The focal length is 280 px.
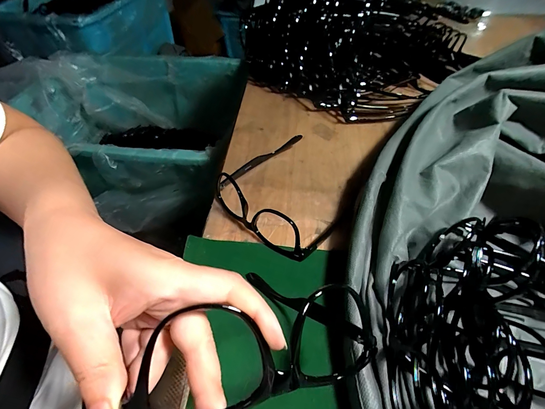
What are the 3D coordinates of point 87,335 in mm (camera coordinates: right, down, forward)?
(-83, 59, 127)

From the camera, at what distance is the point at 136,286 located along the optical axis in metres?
0.132

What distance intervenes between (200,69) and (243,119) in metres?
0.509

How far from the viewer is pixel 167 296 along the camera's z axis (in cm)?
13.4

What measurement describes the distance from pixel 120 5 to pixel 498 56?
3.932 feet

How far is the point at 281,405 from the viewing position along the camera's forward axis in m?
0.218

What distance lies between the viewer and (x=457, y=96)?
365mm

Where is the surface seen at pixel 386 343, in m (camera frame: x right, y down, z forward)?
(0.095, 0.116, 0.238)

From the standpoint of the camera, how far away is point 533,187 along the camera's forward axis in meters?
0.302

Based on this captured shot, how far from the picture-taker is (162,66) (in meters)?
0.884

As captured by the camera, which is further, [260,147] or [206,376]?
[260,147]

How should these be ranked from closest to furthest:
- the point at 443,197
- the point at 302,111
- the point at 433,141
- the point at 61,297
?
the point at 61,297 → the point at 443,197 → the point at 433,141 → the point at 302,111

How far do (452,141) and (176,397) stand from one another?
0.395 meters

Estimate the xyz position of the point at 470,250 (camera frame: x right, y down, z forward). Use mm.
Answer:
(174, 40, 250)

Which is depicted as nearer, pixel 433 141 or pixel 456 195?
pixel 456 195

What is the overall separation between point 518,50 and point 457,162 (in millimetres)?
272

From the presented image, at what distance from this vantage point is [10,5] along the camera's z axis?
108.6 cm

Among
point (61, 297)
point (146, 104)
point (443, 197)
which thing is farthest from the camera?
point (146, 104)

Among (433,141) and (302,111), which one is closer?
(433,141)

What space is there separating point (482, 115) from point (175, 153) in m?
0.526

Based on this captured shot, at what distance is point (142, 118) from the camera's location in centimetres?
101.2

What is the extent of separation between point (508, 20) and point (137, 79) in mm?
1062

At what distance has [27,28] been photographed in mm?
1023
